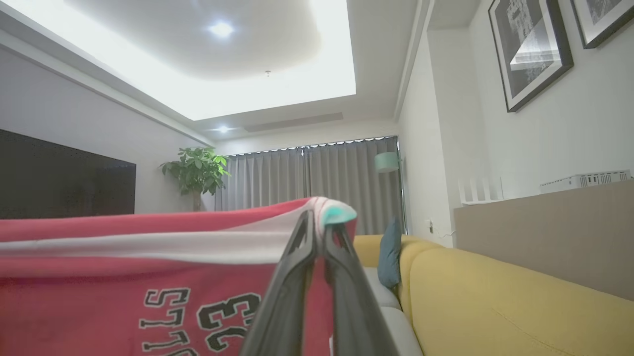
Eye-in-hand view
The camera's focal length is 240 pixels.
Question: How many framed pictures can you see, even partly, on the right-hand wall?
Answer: Two framed pictures.

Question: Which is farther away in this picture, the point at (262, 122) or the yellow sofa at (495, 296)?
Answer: The point at (262, 122).

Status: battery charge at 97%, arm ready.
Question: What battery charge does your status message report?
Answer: The battery charge is reported as 97%.

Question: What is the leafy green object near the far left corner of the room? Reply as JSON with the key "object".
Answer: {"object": "plant"}

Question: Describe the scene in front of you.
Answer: I'm looking across a living room with a yellow sofa on the right, a dark screen on the left wall and grey curtains at the far end. Close to me, my gripper is at a piece of red fabric with a white band and dark lettering. The ceiling above is lit by a bright recessed area.

